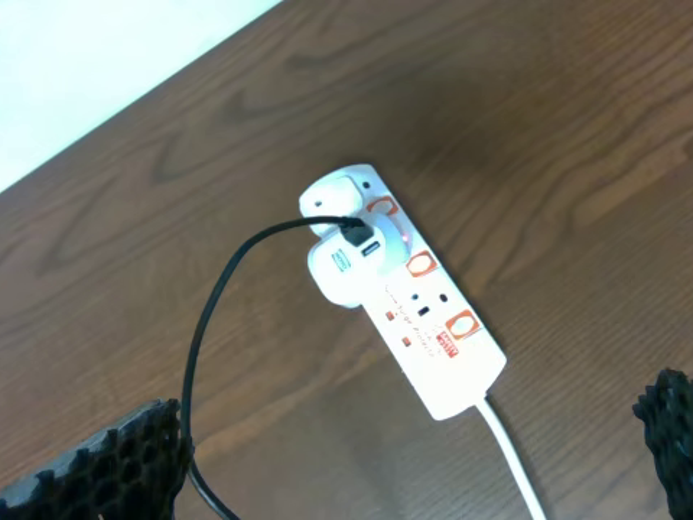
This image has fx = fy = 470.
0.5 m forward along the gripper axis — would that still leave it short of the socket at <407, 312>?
No
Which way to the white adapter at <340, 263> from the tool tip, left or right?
Confirmed: left.
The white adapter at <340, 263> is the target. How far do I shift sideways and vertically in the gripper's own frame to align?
Shift 0.040 m to the left and 0.068 m down.
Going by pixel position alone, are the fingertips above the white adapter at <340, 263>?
No.
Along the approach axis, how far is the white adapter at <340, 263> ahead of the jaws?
The white adapter at <340, 263> is 0.223 m ahead.
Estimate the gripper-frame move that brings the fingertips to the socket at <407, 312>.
The fingertips will meet the socket at <407, 312> after a gripper-frame move of 0.007 m to the right, 0.107 m down and 0.223 m forward.
